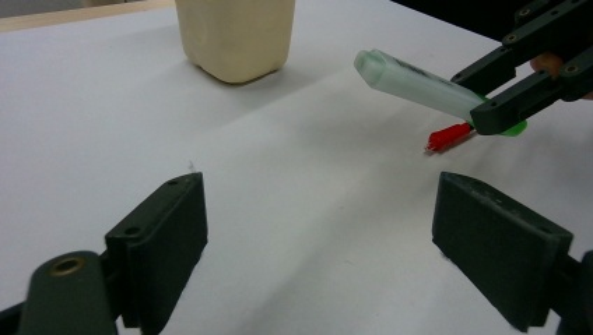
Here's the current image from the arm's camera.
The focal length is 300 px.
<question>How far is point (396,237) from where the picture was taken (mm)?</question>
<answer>184 millimetres</answer>
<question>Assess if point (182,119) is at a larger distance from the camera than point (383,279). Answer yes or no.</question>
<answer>Yes</answer>
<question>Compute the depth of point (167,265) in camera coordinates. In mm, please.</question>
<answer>72 millimetres</answer>
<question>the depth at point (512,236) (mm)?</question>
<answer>69 millimetres</answer>
